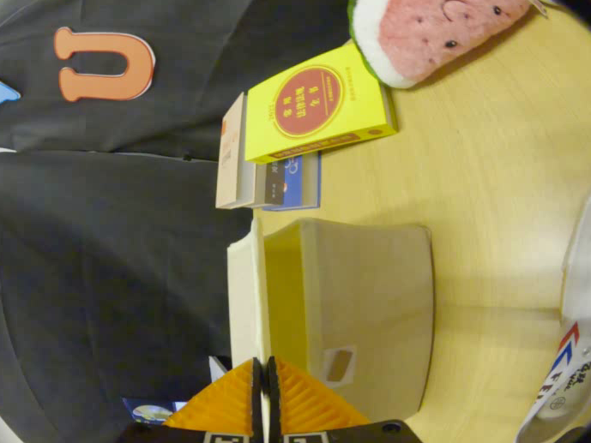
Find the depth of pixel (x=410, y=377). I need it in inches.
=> around 8.6 inches
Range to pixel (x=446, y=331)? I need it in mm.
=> around 241 millimeters
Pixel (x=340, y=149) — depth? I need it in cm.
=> around 43.5 centimeters
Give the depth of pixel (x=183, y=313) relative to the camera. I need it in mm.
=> around 928 millimeters
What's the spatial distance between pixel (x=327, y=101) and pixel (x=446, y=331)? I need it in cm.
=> around 37.2 centimeters
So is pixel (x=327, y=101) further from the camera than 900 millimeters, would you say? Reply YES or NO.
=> NO
